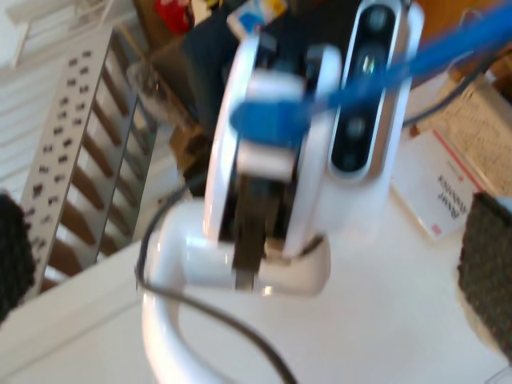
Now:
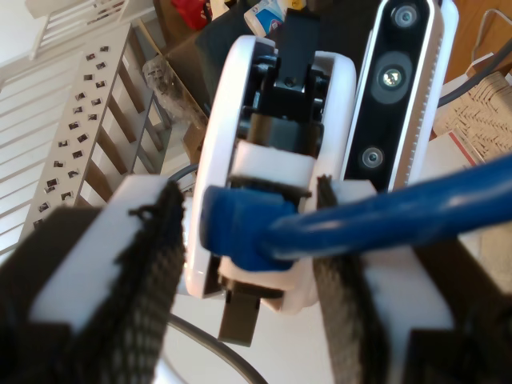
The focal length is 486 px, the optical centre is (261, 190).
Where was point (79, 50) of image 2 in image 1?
[61, 56]
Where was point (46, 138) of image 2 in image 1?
[30, 145]
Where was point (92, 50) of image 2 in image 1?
[74, 56]
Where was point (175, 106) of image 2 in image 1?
[160, 108]
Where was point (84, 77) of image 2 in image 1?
[67, 82]
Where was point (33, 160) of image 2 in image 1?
[17, 167]
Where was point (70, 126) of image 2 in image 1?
[55, 131]
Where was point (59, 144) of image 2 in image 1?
[44, 149]
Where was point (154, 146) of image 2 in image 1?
[140, 149]
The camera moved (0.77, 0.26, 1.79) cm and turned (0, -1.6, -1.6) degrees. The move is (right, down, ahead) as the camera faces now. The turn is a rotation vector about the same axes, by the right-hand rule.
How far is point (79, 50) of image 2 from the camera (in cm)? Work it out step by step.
Match in image 1: (61, 56)
Lens distortion: small
With the camera's turn undone = (61, 56) rotated by (0, 1.6, 1.6) degrees = (80, 52)
Parallax in y = 52 - 50 = 2 px, too small to triangulate
Depth by eye ≈ 317.0 cm
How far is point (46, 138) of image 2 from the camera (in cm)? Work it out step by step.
Match in image 1: (30, 145)
Lens distortion: small
With the camera's turn undone = (30, 145) rotated by (0, 1.6, 1.6) degrees = (48, 139)
Parallax in x = 48 - 46 = 2 px, too small to triangulate
Depth by eye ≈ 302.4 cm
